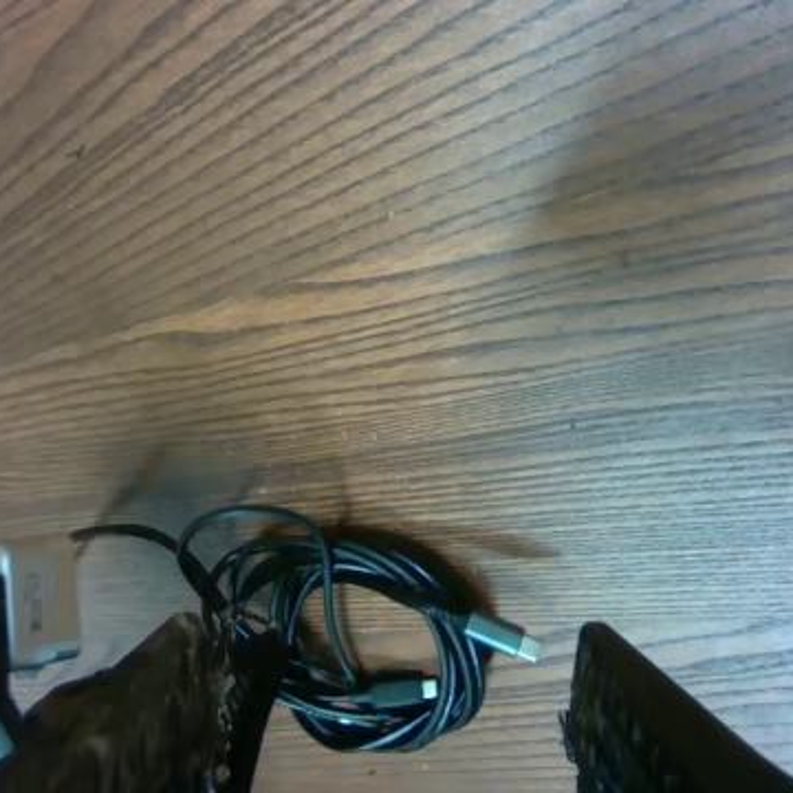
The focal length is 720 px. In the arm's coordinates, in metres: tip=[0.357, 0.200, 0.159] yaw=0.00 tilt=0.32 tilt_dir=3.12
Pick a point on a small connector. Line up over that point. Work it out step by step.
Small connector: at (487, 628)
Going straight down, the gripper lands at: (567, 305)
Gap right in the picture ~ -0.017 m
Gap up in the picture ~ -0.137 m
Picture right, in the arm's axes = (cos(yaw), sin(yaw)) = (cos(0.00), sin(0.00)) = (1.000, 0.000)
Picture up, in the arm's axes = (-sin(yaw), cos(yaw)) = (0.000, 1.000)
Move = gap right * picture right + gap up * picture up = -0.017 * (1.000, 0.000) + (-0.137) * (0.000, 1.000) = (-0.017, -0.137) m
New position = tip + move = (0.357, 0.200) + (-0.017, -0.137) = (0.340, 0.063) m
Distance to move = sqrt((-0.017)**2 + (-0.137)**2) = 0.138 m
Lined up before moving (within 0.02 m)? 0.138 >= 0.02, so no
